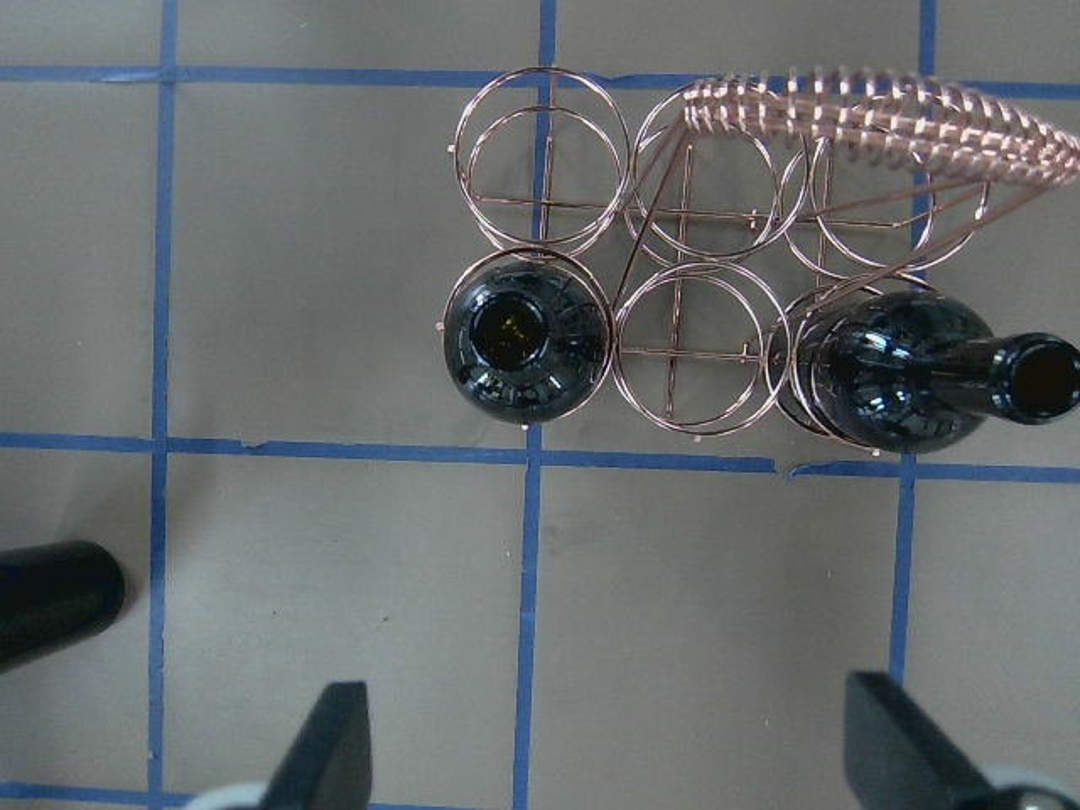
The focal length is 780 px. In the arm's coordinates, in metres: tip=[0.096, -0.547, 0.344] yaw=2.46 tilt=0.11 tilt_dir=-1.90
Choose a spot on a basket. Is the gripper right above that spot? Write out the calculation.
Basket: pixel (709, 221)
Going straight down, the gripper lands at: (586, 501)
Gap right in the picture ≈ 0.081 m
Gap up in the picture ≈ 0.175 m
Picture right, in the arm's axes = (cos(yaw), sin(yaw)) = (cos(2.46), sin(2.46)) = (-0.777, 0.630)
Picture up, in the arm's axes = (-sin(yaw), cos(yaw)) = (-0.630, -0.777)
Move = gap right · picture right + gap up · picture up = 0.081 · (-0.777, 0.630) + 0.175 · (-0.630, -0.777) = (-0.173, -0.085) m
New position = tip + move = (0.096, -0.547) + (-0.173, -0.085) = (-0.077, -0.632) m
Length of the move = √((-0.173)² + (-0.085)²) = 0.193 m
Lined up (within 0.02 m)? 0.193 ≥ 0.02, so no
